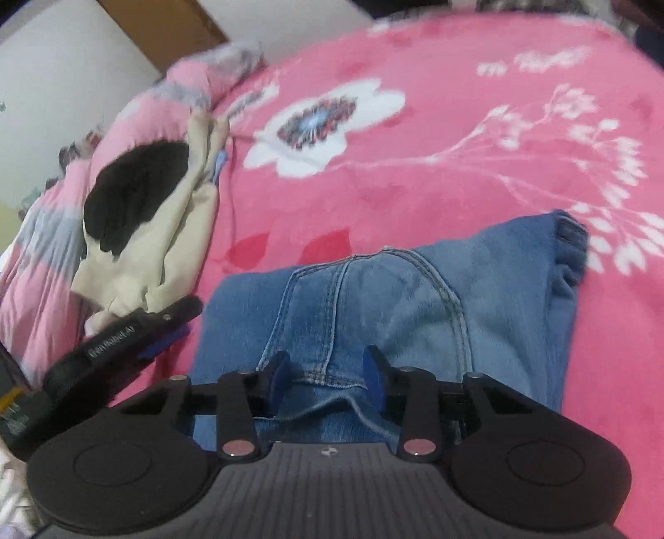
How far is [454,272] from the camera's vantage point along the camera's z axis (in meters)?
0.13

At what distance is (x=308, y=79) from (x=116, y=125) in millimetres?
540

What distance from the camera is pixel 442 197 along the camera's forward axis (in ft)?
0.69

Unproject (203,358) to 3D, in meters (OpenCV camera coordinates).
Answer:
(-0.074, 0.043, 0.172)

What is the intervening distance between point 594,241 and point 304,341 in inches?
7.00

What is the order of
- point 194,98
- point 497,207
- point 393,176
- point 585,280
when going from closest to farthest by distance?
point 585,280
point 497,207
point 393,176
point 194,98

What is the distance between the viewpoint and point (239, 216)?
33.6 centimetres

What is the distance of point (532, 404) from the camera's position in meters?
0.07

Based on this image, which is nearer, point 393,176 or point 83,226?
point 393,176

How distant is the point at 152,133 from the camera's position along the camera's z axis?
658mm

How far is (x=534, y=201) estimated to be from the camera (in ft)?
0.55

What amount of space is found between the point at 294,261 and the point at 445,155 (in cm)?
15.7

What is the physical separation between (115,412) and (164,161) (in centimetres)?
48.2

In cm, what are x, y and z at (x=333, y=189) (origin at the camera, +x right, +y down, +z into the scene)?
(0.4, -9.2, 28.5)

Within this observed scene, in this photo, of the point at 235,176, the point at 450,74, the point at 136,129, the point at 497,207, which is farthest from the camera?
the point at 136,129

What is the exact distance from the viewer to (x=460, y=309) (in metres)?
0.12

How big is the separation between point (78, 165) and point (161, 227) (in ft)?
1.75

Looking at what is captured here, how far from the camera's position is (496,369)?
0.343 ft

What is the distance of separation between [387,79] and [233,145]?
0.893 feet

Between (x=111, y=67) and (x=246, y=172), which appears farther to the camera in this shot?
(x=111, y=67)

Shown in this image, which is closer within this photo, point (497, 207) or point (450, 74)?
point (497, 207)

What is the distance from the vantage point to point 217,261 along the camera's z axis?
12.24 inches

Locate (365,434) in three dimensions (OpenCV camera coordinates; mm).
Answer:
(15, 62, 121)
